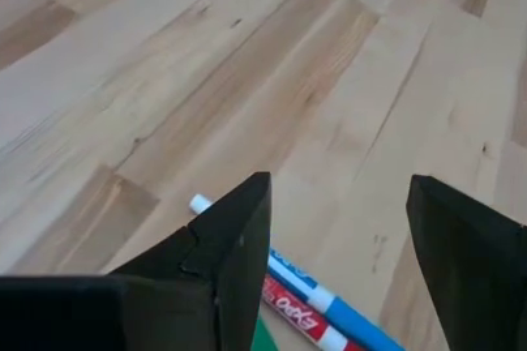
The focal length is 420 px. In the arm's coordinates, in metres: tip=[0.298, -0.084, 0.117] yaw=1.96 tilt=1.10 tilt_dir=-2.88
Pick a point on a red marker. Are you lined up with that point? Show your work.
Red marker: pixel (305, 319)
Where the gripper would land, going straight down: (261, 334)
Offset right in the image ≈ 0.020 m
Offset up in the image ≈ 0.007 m
Image right, in the arm's axes = (cos(yaw), sin(yaw)) = (cos(1.96), sin(1.96)) = (-0.379, 0.925)
Image up, in the arm's axes = (-sin(yaw), cos(yaw)) = (-0.925, -0.379)
Move = offset right × image right + offset up × image up = 0.020 × (-0.379, 0.925) + 0.007 × (-0.925, -0.379) = (-0.014, 0.016) m
Goal = tip + move = (0.298, -0.084) + (-0.014, 0.016) = (0.284, -0.068) m
Length of the move = √((-0.014)² + 0.016²) = 0.021 m
Lined up (within 0.02 m)? 0.021 ≥ 0.02, so no
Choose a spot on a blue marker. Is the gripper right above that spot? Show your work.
Blue marker: pixel (346, 319)
Where the gripper would land, going straight down: (261, 334)
Offset right in the image ≈ 0.040 m
Offset up in the image ≈ 0.007 m
Image right, in the arm's axes = (cos(yaw), sin(yaw)) = (cos(1.96), sin(1.96)) = (-0.379, 0.925)
Image up, in the arm's axes = (-sin(yaw), cos(yaw)) = (-0.925, -0.379)
Move = offset right × image right + offset up × image up = 0.040 × (-0.379, 0.925) + 0.007 × (-0.925, -0.379) = (-0.022, 0.034) m
Goal = tip + move = (0.298, -0.084) + (-0.022, 0.034) = (0.276, -0.050) m
Length of the move = √((-0.022)² + 0.034²) = 0.040 m
Lined up (within 0.02 m)? 0.040 ≥ 0.02, so no
